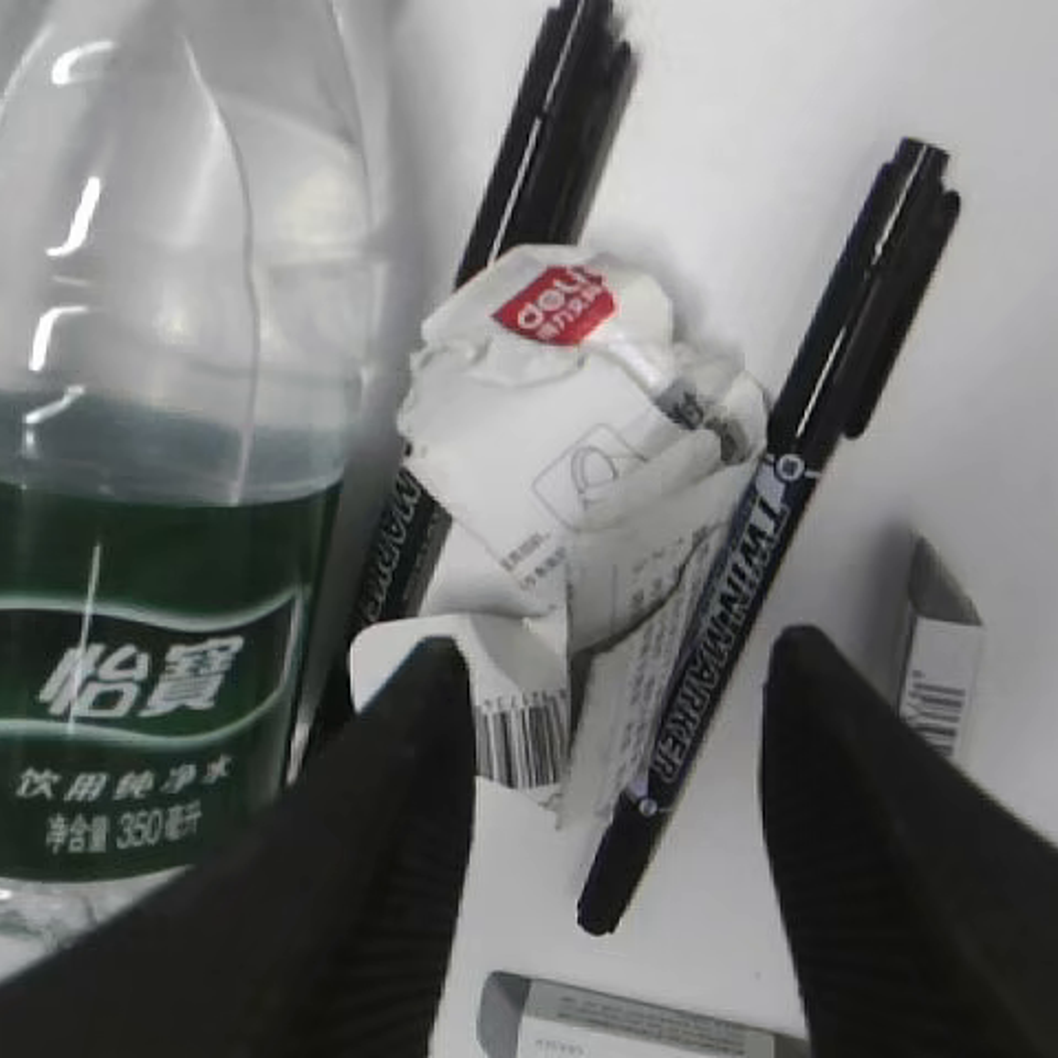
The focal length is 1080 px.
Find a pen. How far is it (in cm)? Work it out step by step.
Location: (794, 483)
Opposite edges: (598, 931), (936, 148)
Span in the image = √((936 − 598)² + (931 − 148)²) = 853 px
Actual span ≈ 13.8 cm
Distance = focal length × actual span ÷ span in the image = 1080 × 13.8 ÷ 853 = 17.5 cm
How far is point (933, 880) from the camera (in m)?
0.073
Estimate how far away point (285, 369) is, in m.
0.137
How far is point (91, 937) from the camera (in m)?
0.067
